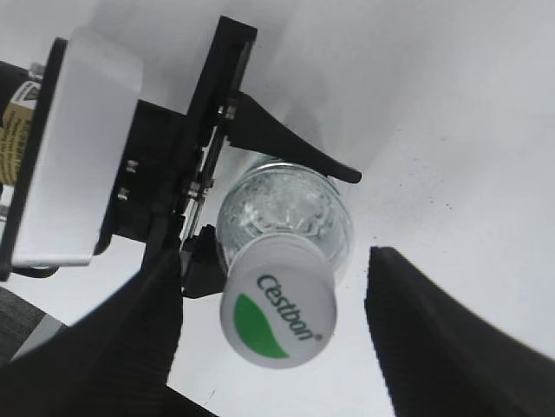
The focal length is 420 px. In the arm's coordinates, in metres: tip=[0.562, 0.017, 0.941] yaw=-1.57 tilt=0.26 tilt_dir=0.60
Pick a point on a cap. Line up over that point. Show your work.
Cap: pixel (278, 313)
Going straight down, the gripper lands at: (275, 282)
Gap right in the picture ≈ 0.001 m
Gap up in the picture ≈ -0.006 m
Picture right, in the arm's axes = (cos(yaw), sin(yaw)) = (cos(-1.57), sin(-1.57)) = (0.001, -1.000)
Picture up, in the arm's axes = (-sin(yaw), cos(yaw)) = (1.000, 0.001)
Move = gap right * picture right + gap up * picture up = 0.001 * (0.001, -1.000) + (-0.006) * (1.000, 0.001) = (-0.006, -0.001) m
Target = tip + move = (0.562, 0.017) + (-0.006, -0.001) = (0.556, 0.016) m
Distance to move = sqrt((-0.006)^2 + (-0.001)^2) = 0.006 m
Lined up to begin with (within 0.02 m)? 0.006 < 0.02, so yes
